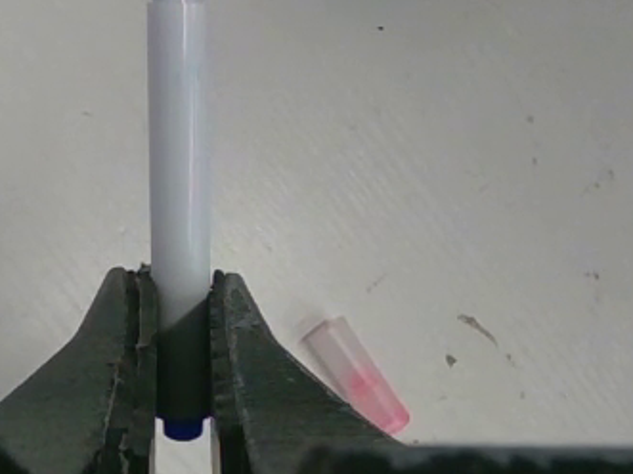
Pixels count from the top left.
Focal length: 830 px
Of the two, point (500, 432) and point (605, 142), the one nearest the camera is point (500, 432).
Of the two, point (530, 209) and point (106, 56), the one nearest the camera is point (106, 56).
Relative to the camera, point (507, 362) sits at a depth of 11.7 inches.
In camera coordinates, point (333, 314) has a depth of 10.7 inches.
By my estimate, point (496, 392) is 11.5 inches from the camera.
